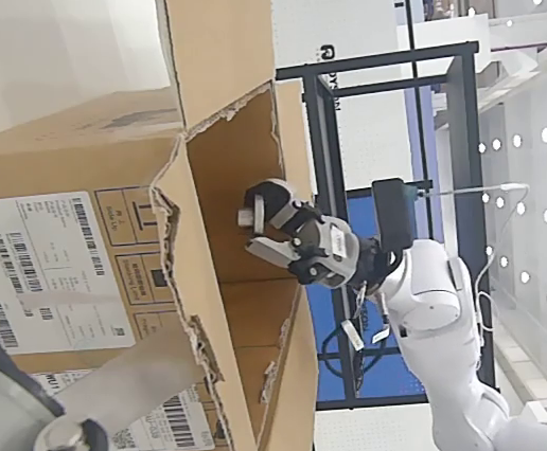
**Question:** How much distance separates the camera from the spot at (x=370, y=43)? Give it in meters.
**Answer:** 3.185 meters

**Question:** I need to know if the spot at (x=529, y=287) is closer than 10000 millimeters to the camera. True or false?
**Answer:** true

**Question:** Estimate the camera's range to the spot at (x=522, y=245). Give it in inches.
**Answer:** 268.8 inches

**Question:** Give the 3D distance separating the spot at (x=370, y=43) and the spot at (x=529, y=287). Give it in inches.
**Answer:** 195.1 inches

